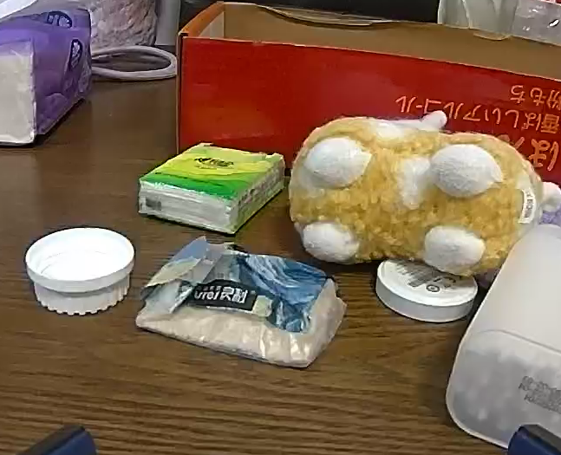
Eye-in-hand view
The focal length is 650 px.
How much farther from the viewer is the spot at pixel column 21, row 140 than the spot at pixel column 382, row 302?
129 millimeters

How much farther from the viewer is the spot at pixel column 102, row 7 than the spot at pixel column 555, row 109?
277 millimeters

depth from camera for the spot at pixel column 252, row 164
317 millimeters

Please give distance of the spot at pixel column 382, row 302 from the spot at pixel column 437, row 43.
369 millimeters

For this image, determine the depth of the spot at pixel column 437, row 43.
547 millimeters

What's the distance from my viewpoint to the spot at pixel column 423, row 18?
611 millimeters

